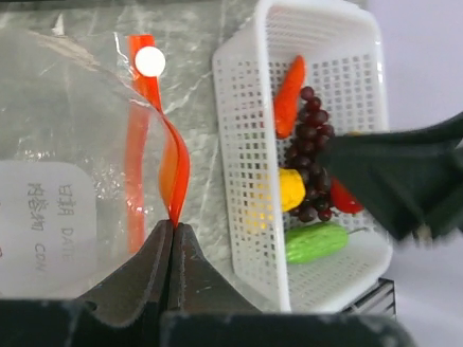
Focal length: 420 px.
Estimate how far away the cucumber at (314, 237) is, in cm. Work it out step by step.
True size ≈ 4.3 cm
Opposite edges: (312, 225), (319, 257)
Size in the image = √((319 - 312)² + (257 - 225)²) = 33 px
Distance from the camera = focal length × true size / size in the image = 420 × 4.3 / 33 = 54.7 cm
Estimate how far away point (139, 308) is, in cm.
7.5
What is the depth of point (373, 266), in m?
0.561
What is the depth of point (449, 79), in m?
0.710
